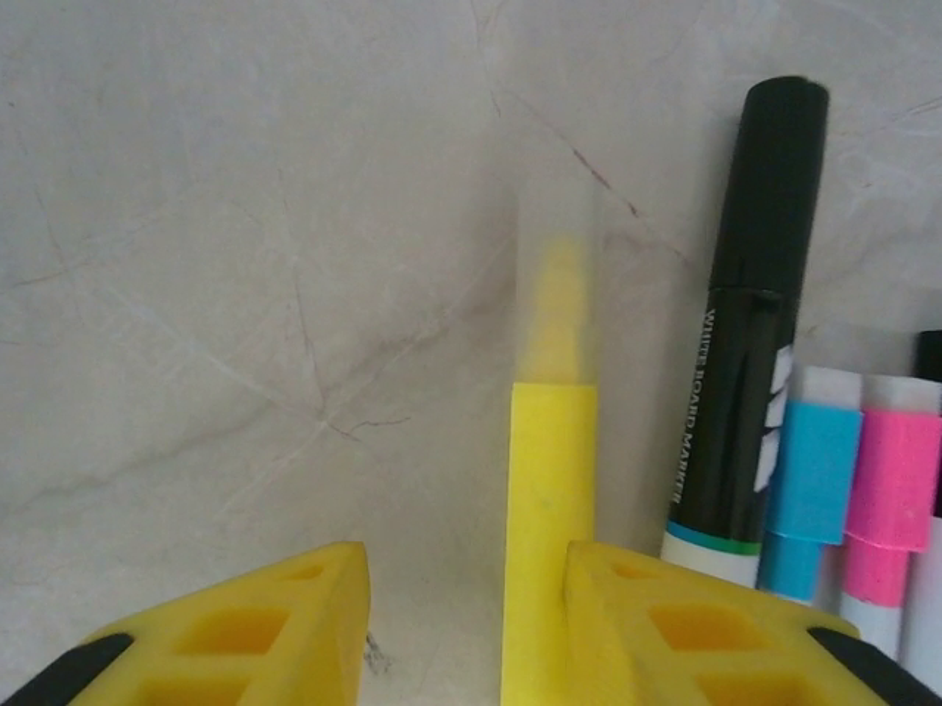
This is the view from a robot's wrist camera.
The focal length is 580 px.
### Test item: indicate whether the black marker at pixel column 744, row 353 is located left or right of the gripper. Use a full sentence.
The black marker at pixel column 744, row 353 is positioned to the gripper's right.

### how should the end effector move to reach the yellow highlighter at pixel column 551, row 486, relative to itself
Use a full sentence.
Along the gripper's own axes, the yellow highlighter at pixel column 551, row 486 is offset from the fingertips by 1.4cm right, 1.0cm up and 0.9cm forward.

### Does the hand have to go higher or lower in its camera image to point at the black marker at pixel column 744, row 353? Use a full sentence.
In the camera picture, the vertical way to aim at the black marker at pixel column 744, row 353 is up.

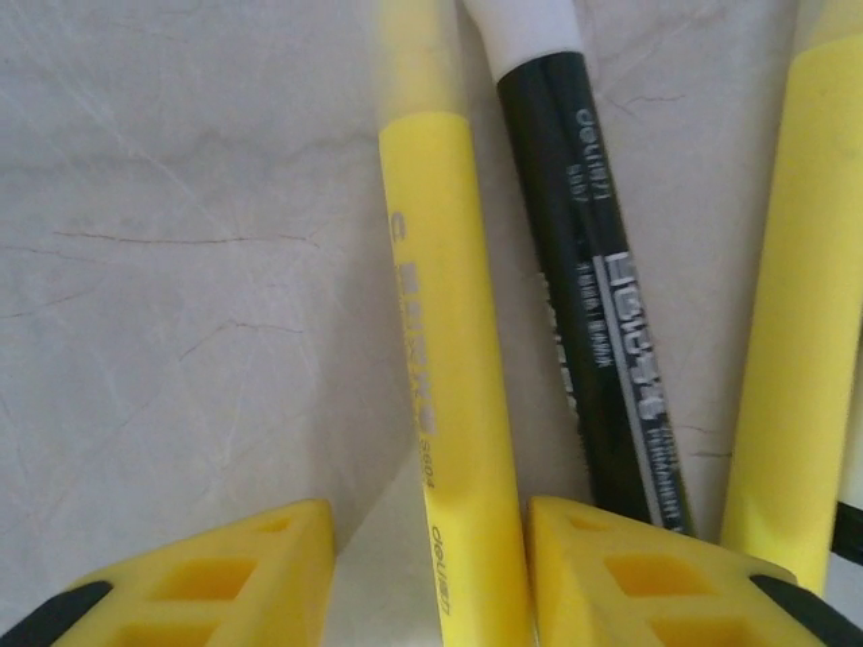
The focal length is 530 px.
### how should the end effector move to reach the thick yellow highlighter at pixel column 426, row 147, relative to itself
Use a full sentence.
Along the gripper's own axes, the thick yellow highlighter at pixel column 426, row 147 is offset from the fingertips by 0.0cm left, 6.1cm up and 1.6cm forward.

